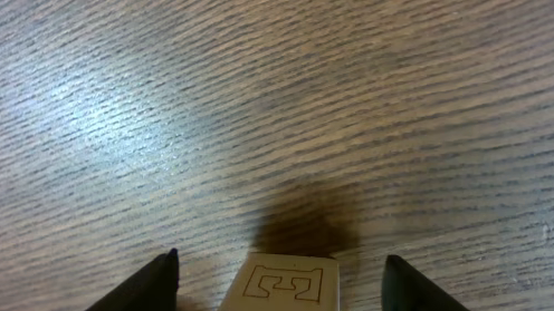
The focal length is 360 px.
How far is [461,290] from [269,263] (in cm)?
5.8

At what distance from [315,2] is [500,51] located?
1.98 inches

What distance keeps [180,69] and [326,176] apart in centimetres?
5.5

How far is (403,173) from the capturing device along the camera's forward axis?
0.104m

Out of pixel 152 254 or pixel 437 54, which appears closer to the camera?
pixel 437 54

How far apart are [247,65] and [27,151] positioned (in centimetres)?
8.7

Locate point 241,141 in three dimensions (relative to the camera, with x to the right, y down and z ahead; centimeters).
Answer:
(-1.1, -0.5, 11.1)

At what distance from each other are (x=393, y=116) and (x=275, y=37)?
4.0cm

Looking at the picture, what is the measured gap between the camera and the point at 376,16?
9.5 cm

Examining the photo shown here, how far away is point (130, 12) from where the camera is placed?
108 millimetres

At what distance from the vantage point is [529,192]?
9.9 cm

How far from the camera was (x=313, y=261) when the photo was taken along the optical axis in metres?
0.113

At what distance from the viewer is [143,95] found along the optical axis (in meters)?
0.114

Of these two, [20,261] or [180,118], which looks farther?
[20,261]

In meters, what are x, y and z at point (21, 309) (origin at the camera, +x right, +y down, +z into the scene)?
(-0.102, 0.062, 0.147)

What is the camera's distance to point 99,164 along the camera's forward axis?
0.123 m

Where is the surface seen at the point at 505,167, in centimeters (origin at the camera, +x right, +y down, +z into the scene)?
(6.3, 0.3, 9.8)

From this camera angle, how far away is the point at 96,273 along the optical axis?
0.444 feet

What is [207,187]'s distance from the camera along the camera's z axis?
4.63 inches

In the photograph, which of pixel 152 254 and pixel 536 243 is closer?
pixel 536 243

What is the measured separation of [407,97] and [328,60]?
24mm
